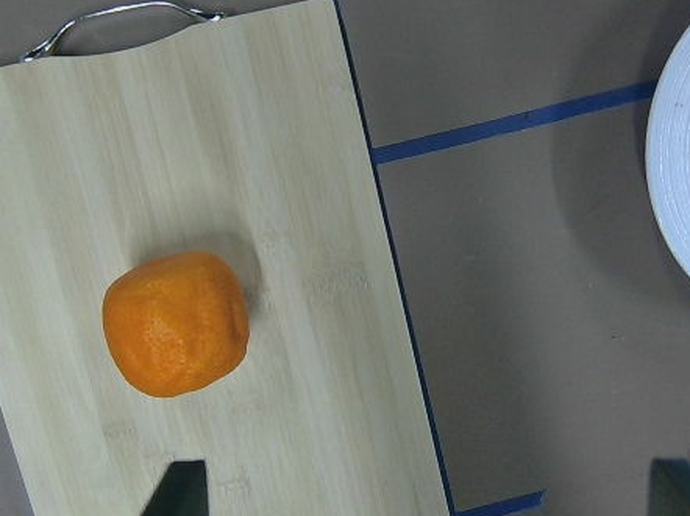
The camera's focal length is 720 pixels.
[request] Which side of the image, left or right, is farther from the orange seen at x=172, y=311?
[reply] right
[request] If the orange seen at x=172, y=311 must leave the photo by the nearest side, which way does it travel, left or right?
[reply] left
